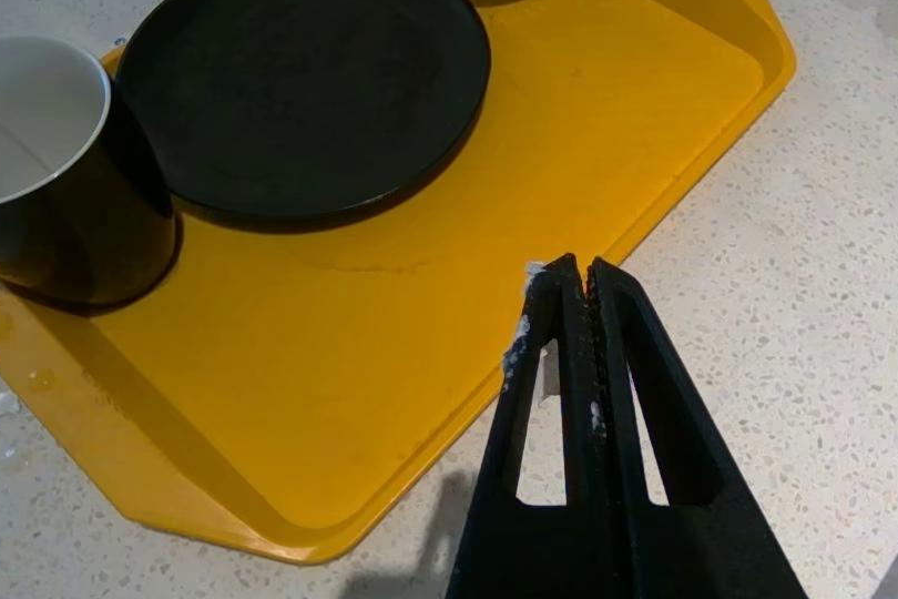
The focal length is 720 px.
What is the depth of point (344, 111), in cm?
39.1
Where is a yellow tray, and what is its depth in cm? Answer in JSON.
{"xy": [252, 402], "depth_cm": 32.5}
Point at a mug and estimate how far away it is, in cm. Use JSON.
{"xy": [6, 154], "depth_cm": 31.1}
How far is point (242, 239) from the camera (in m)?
0.364
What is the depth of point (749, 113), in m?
0.392
